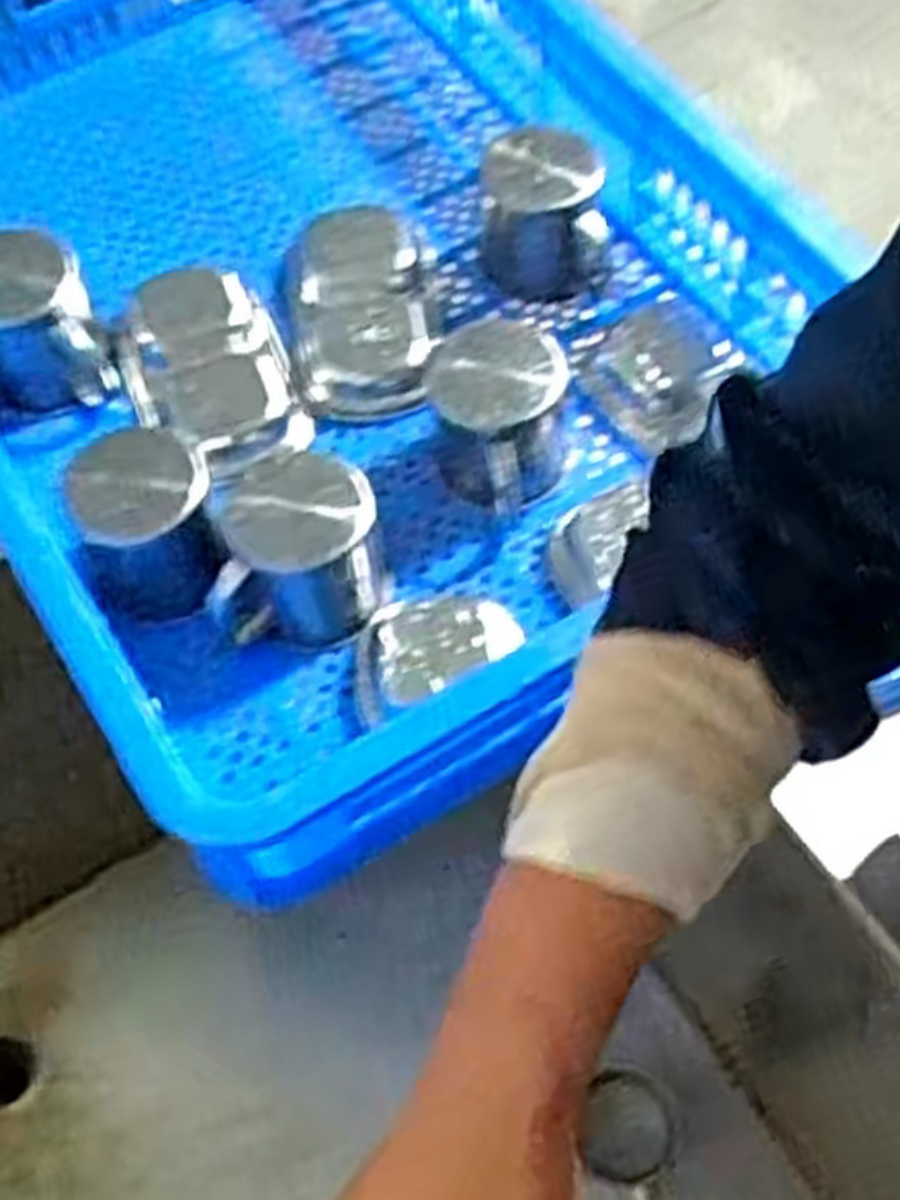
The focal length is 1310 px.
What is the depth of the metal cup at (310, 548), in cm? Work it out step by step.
Edges: (261, 459), (368, 621)
Physical size ≈ 9.2 cm
Size in the image = sqrt((368 - 261)^2 + (621 - 459)^2) = 194 px
Distance from the camera = focal length * physical size / size in the image = 1310 * 9.2 / 194 = 62.1 cm
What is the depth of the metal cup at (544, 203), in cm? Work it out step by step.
Edges: (544, 125), (544, 302)
Physical size ≈ 9.8 cm
Size in the image = 302 - 125 = 177 px
Distance from the camera = focal length * physical size / size in the image = 1310 * 9.8 / 177 = 72.5 cm
